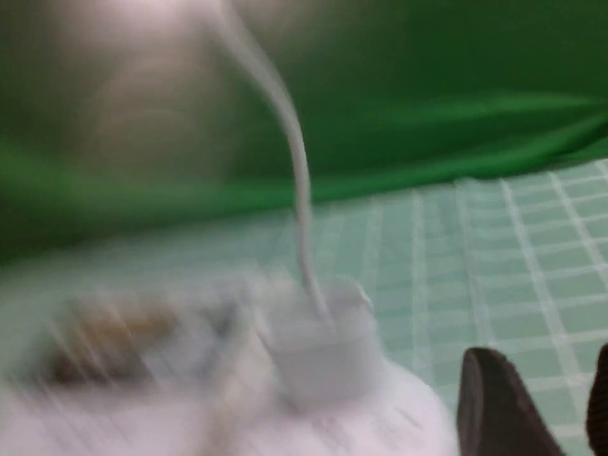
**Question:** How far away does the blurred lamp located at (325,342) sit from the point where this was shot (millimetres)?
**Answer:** About 331mm.

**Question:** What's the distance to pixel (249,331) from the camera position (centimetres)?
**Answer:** 46.6cm, roughly.

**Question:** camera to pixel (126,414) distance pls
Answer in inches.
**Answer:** Somewhere near 16.8in.

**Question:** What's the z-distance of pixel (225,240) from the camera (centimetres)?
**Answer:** That's 69.4cm.

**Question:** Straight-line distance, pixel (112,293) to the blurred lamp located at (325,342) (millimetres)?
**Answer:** 406mm

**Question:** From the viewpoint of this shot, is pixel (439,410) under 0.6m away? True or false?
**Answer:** True

